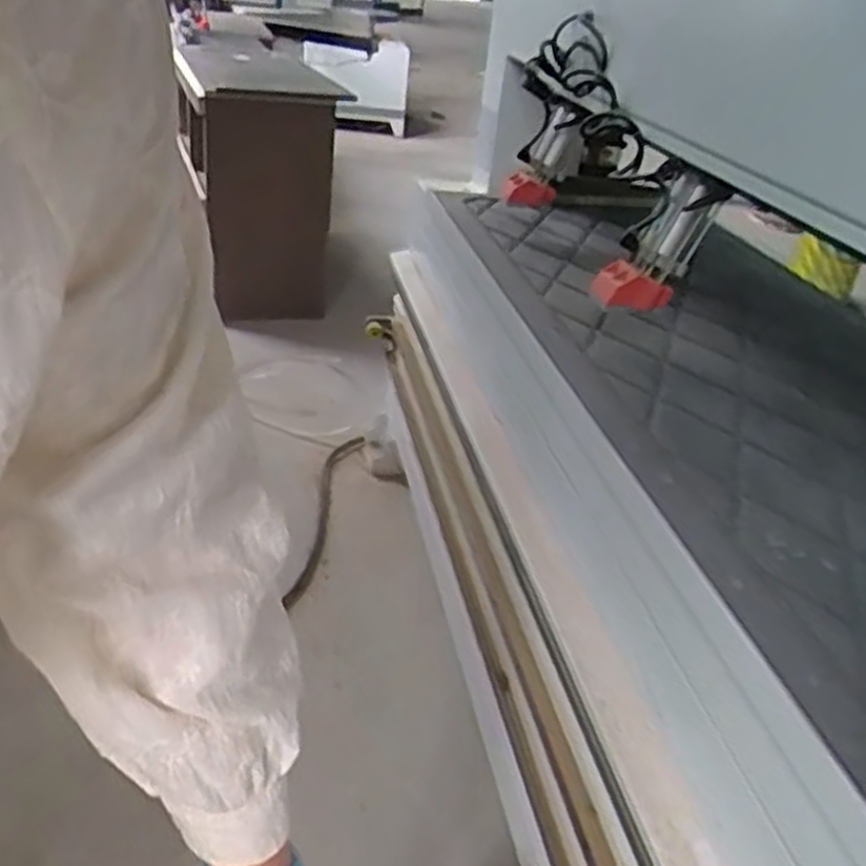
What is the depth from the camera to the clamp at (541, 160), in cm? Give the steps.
Opposite edges: (574, 113), (510, 205)
Real size across the view ~ 19.3 cm
Apparent size = sqrt((574 - 510)**2 + (205 - 113)**2) = 112 px
Focal length ~ 840 px
Depth = focal length * real size / apparent size = 840 * 19.3 / 112 = 144.8 cm
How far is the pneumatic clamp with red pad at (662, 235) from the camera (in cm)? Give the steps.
Opposite edges: (709, 180), (611, 307)
Real size across the view ~ 20.3 cm
Apparent size = sqrt((709 - 611)**2 + (307 - 180)**2) = 160 px
Depth = focal length * real size / apparent size = 840 * 20.3 / 160 = 106.6 cm
